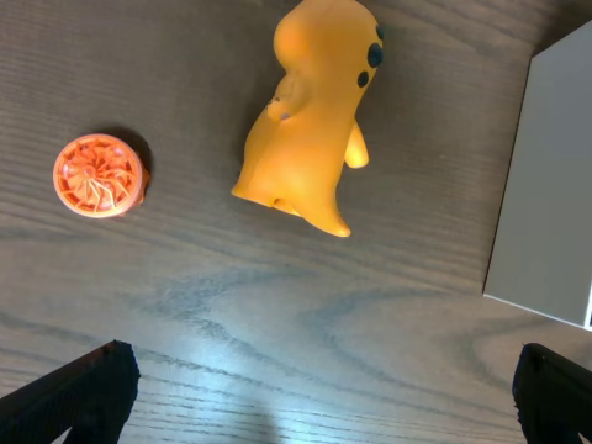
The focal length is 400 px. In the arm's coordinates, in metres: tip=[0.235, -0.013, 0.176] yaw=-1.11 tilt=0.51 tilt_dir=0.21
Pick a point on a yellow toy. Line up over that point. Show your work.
Yellow toy: at (305, 141)
Spot straight below the gripper: (283, 278)
Error right in the picture ≈ 0.008 m
Error up in the picture ≈ 0.082 m
Picture right, in the arm's axes = (cos(yaw), sin(yaw)) = (cos(-1.11), sin(-1.11)) = (0.445, -0.896)
Picture up, in the arm's axes = (-sin(yaw), cos(yaw)) = (0.896, 0.445)
Move = error right * picture right + error up * picture up = 0.008 * (0.445, -0.896) + 0.082 * (0.896, 0.445) = (0.077, 0.029) m
New position = tip + move = (0.235, -0.013) + (0.077, 0.029) = (0.312, 0.016) m
Distance to move = sqrt(0.077^2 + 0.029^2) = 0.082 m
Already lined up (within 0.02 m)? 0.082 >= 0.02, so no
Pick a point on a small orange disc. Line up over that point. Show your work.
Small orange disc: at (101, 178)
Spot straight below the gripper: (283, 278)
Error right in the picture ≈ -0.112 m
Error up in the picture ≈ 0.065 m
Picture right, in the arm's axes = (cos(yaw), sin(yaw)) = (cos(-1.11), sin(-1.11)) = (0.445, -0.896)
Picture up, in the arm's axes = (-sin(yaw), cos(yaw)) = (0.896, 0.445)
Move = error right * picture right + error up * picture up = -0.112 * (0.445, -0.896) + 0.065 * (0.896, 0.445) = (0.008, 0.129) m
New position = tip + move = (0.235, -0.013) + (0.008, 0.129) = (0.243, 0.116) m
Distance to move = sqrt(0.008^2 + 0.129^2) = 0.129 m
Already lined up (within 0.02 m)? 0.129 >= 0.02, so no
